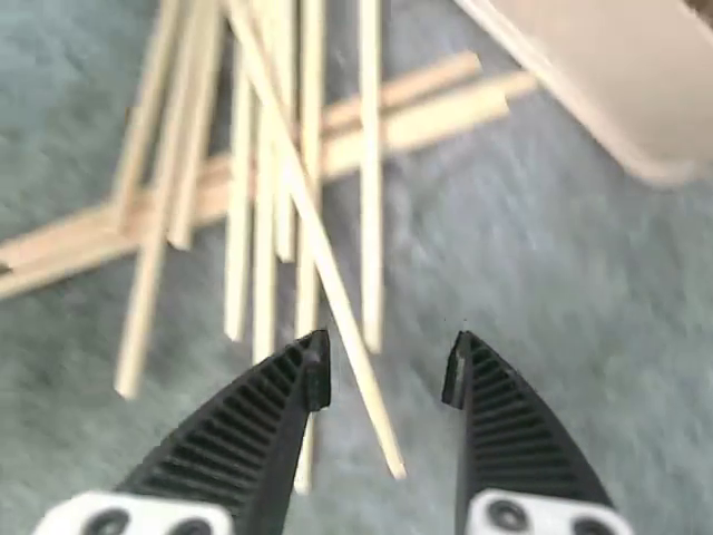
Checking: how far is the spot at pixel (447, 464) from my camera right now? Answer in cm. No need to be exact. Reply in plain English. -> Close to 17 cm.
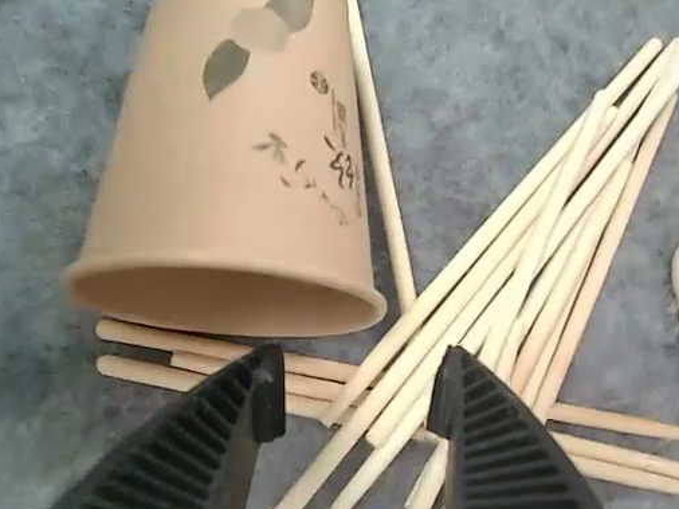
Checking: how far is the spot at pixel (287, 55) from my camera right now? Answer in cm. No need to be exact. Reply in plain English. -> Close to 13 cm.
